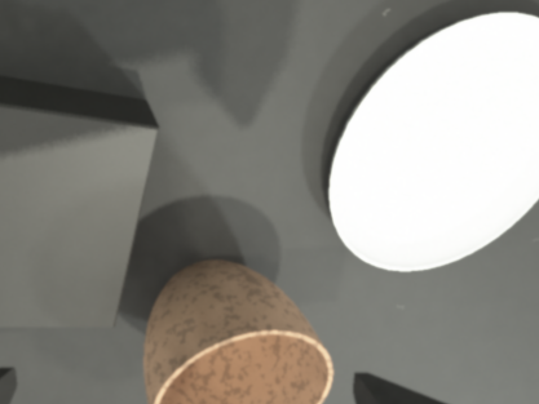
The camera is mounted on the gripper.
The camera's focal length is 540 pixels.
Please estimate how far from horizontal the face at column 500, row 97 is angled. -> 0 deg
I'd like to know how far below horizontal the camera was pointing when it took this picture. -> 52 deg
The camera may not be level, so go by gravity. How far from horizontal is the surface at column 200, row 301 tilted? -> 83 deg
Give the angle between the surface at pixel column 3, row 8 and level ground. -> 0 deg
